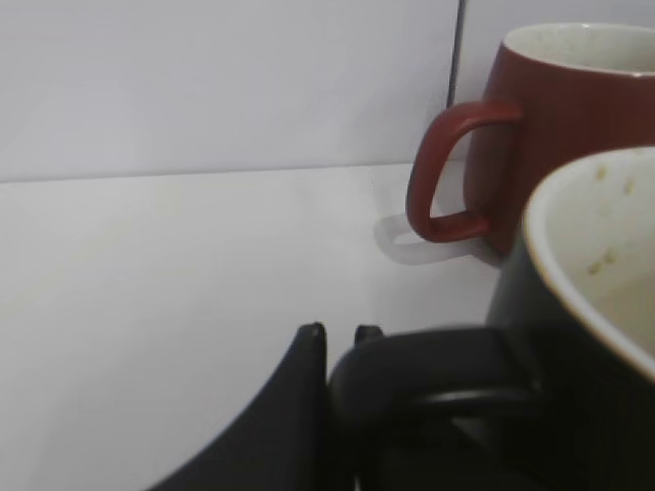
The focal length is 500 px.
shallower of the spot at pixel (51, 440) and the spot at pixel (145, 307) = spot at pixel (51, 440)
depth to the spot at pixel (38, 352) (cm) = 17.6
depth order the spot at pixel (630, 97) vs the spot at pixel (539, 400) - farther = spot at pixel (630, 97)
nearer the camera, the spot at pixel (402, 194) or the spot at pixel (493, 182) = spot at pixel (493, 182)
spatial distance the spot at pixel (51, 440) to the spot at pixel (38, 352) (cm) = 4.0
dist the spot at pixel (402, 194) to the spot at pixel (630, 97) (cm) = 12.2
